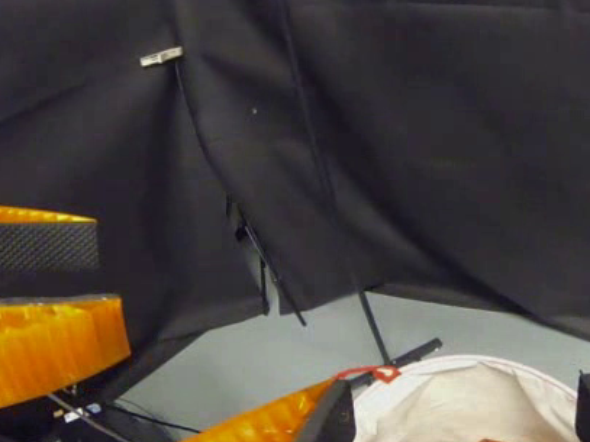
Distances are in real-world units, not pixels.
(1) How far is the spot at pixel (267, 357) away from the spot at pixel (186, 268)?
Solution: 39.4 cm
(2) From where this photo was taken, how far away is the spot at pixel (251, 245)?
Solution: 153.5 cm
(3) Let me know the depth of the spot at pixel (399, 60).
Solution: 80.1 cm
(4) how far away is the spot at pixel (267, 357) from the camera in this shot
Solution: 142.1 cm
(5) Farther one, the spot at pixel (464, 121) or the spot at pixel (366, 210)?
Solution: the spot at pixel (366, 210)
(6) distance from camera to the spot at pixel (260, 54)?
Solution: 106.8 cm
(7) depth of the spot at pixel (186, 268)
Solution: 144.1 cm
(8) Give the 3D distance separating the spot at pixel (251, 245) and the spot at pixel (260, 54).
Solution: 71.5 cm
